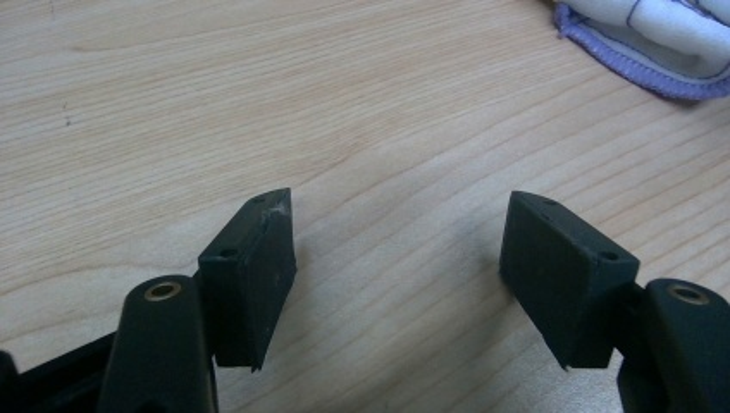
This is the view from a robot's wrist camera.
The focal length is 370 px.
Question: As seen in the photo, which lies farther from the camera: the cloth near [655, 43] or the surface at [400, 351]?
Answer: the cloth near [655, 43]

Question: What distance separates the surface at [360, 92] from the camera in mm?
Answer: approximately 137 millimeters

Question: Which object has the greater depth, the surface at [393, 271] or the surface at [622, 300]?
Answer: the surface at [393, 271]

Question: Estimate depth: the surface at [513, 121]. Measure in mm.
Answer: approximately 130 millimeters

